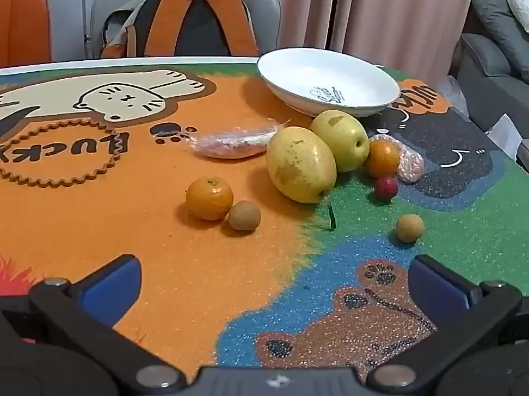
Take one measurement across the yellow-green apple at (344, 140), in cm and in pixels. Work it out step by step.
Actual size ≈ 6.8 cm
Edge pixels: (325, 110), (362, 166)
Size in pixels = sqrt((362 - 325)^2 + (166 - 110)^2) = 67 px
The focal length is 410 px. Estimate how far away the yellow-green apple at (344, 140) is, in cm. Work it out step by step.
Distance from the camera = focal length * actual size / size in pixels = 410 * 6.8 / 67 = 41.6 cm
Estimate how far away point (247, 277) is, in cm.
29.9
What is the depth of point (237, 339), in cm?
25.4
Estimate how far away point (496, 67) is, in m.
1.886
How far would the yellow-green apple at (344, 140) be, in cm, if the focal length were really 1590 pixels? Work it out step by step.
Distance from the camera = focal length * actual size / size in pixels = 1590 * 6.8 / 67 = 161.4 cm
